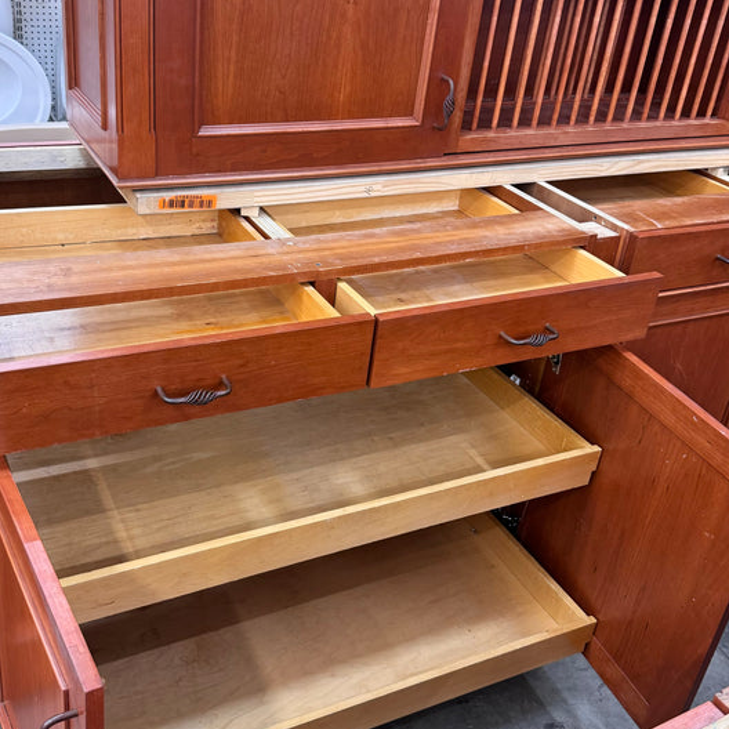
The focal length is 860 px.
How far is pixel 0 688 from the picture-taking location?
1.28 m

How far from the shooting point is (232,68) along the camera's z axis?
1191 millimetres

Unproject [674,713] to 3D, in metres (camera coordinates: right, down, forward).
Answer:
(0.46, 0.52, 1.31)

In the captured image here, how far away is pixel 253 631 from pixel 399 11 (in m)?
1.01

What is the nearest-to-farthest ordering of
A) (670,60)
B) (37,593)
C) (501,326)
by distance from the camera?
(37,593) < (501,326) < (670,60)

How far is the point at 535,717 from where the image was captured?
60.5 inches

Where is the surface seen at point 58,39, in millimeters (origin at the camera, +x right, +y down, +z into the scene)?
(-1009, -1073, 2797)

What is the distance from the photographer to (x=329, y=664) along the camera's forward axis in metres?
1.39

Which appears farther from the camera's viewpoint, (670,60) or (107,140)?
(670,60)

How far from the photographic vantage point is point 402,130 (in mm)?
1365

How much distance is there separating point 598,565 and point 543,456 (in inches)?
7.9

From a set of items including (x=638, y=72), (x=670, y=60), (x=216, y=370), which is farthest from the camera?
(x=670, y=60)

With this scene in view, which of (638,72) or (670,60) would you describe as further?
(670,60)

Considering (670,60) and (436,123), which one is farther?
(670,60)

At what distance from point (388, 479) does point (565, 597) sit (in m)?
0.37

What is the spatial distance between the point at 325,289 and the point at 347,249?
8cm

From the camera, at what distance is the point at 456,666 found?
1.35 metres

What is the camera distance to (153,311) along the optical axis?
129cm

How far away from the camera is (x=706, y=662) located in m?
1.24

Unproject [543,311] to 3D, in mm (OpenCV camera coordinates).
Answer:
(261, -78, 1274)

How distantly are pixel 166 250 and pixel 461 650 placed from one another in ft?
2.66

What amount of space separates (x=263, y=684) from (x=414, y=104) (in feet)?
3.08

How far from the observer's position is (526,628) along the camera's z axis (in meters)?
1.49
